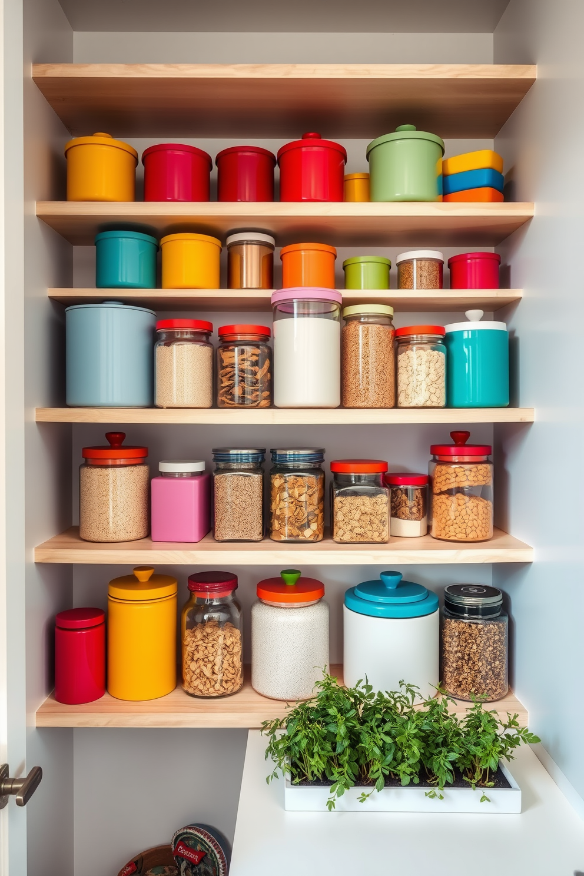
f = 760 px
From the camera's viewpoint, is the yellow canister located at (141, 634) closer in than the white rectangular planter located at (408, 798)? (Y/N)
N
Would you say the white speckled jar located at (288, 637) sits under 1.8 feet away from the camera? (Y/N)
N
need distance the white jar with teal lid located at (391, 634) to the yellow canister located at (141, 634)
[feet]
Around 1.3 feet
